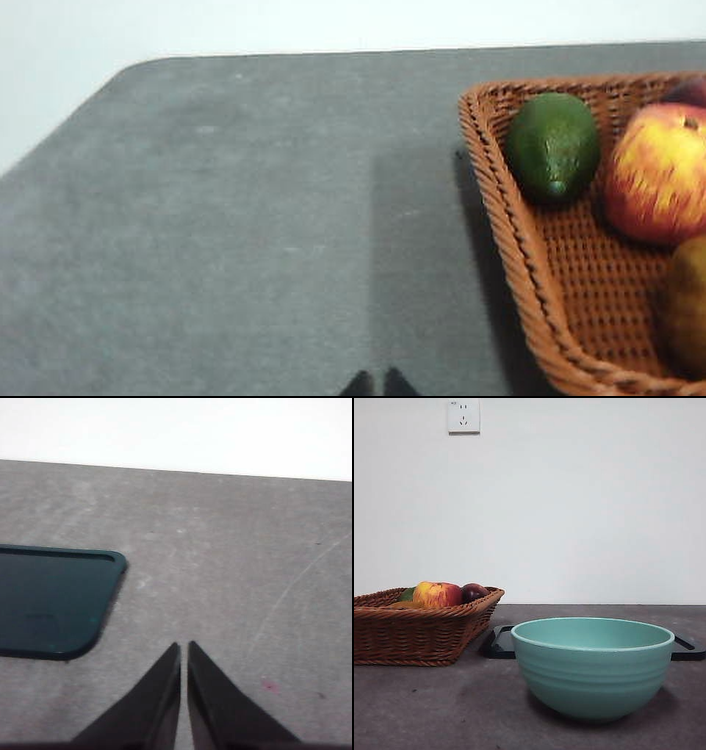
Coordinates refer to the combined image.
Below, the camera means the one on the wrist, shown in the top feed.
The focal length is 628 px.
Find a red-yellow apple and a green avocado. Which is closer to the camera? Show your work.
Red-yellow apple: at (677, 172), depth ≈ 30.7 cm
Green avocado: at (552, 147), depth ≈ 35.7 cm
Compare the depths: 30.7 < 35.7
Closer: red-yellow apple
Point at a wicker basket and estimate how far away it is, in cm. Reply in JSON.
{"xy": [556, 322], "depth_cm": 22.4}
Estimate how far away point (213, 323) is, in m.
0.317
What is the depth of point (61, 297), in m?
0.339
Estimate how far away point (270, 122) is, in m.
0.540
